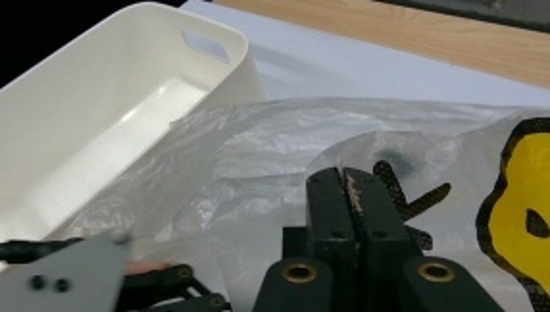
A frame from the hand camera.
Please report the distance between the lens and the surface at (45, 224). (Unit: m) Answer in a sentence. In camera coordinates, the surface at (45, 224) has a depth of 0.395m.
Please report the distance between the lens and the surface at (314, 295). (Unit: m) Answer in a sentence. In camera coordinates, the surface at (314, 295) has a depth of 0.062m.
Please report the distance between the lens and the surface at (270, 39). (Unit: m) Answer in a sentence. In camera coordinates, the surface at (270, 39) has a depth of 0.489m.
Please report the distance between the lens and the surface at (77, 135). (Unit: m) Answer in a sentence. In camera coordinates, the surface at (77, 135) has a depth of 0.443m.
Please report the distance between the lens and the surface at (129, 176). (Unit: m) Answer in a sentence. In camera coordinates, the surface at (129, 176) has a depth of 0.262m.
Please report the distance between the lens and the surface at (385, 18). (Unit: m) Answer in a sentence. In camera coordinates, the surface at (385, 18) has a depth of 0.482m.
